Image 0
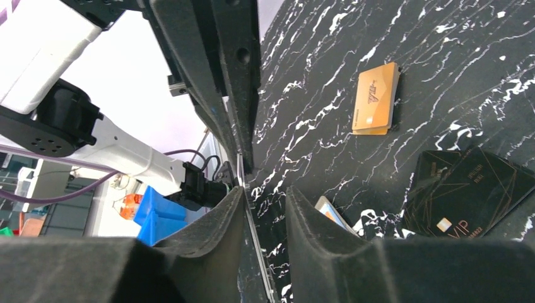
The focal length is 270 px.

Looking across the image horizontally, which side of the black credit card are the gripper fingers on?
Left.
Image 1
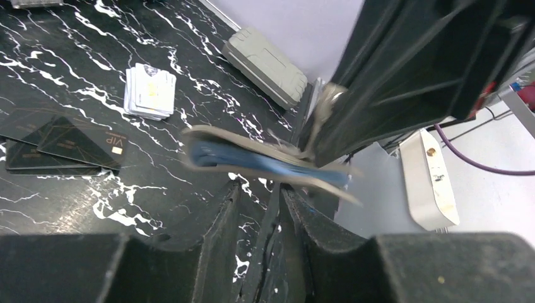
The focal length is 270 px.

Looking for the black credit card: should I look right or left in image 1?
Left.
